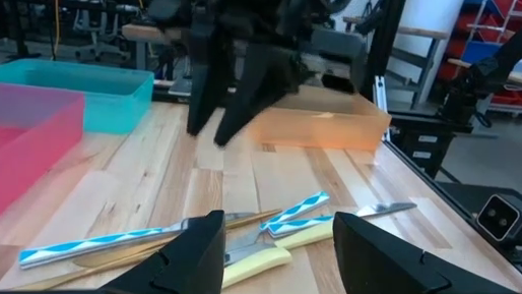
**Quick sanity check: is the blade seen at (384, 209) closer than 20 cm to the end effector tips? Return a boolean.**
False

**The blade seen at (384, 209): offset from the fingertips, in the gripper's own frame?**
Right by 16.3 cm / down by 13.8 cm / forward by 28.3 cm

